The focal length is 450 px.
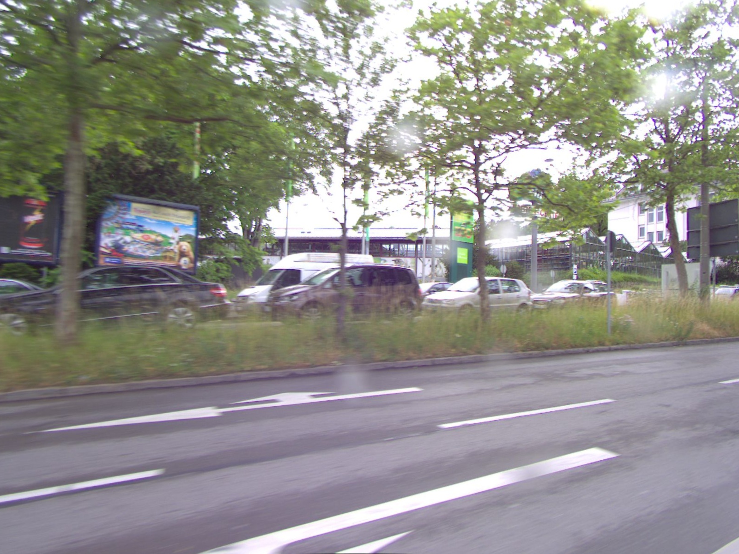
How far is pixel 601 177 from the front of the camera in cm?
1763

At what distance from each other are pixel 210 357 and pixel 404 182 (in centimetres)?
649

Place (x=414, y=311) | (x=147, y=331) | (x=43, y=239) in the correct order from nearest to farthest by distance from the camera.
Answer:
(x=147, y=331), (x=414, y=311), (x=43, y=239)

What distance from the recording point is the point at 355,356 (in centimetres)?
876

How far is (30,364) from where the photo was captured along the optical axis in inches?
260

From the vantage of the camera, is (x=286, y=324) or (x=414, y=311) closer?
(x=286, y=324)

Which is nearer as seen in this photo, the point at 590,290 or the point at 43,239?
the point at 590,290

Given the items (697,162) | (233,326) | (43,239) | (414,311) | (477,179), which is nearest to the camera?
(233,326)

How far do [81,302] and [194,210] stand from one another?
11.8 metres

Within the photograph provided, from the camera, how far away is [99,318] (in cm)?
805

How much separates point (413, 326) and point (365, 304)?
5.69 feet

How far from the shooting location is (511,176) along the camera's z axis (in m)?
11.5

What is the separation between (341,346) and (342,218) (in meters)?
2.62

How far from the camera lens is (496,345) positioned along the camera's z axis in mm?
10603

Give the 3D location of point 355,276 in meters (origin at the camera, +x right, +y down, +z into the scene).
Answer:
(-0.38, -0.02, 12.12)

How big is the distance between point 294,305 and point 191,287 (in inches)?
92.5

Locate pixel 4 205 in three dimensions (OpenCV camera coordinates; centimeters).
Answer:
(-1291, -243, 1582)

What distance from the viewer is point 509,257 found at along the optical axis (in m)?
42.7

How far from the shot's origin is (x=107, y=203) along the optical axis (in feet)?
57.7

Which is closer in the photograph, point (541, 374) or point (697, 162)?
point (541, 374)

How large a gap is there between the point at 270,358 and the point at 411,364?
2.79 m

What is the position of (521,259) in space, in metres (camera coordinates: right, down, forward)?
(15.96, -1.75, 48.07)

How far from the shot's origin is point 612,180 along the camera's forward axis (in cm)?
1875
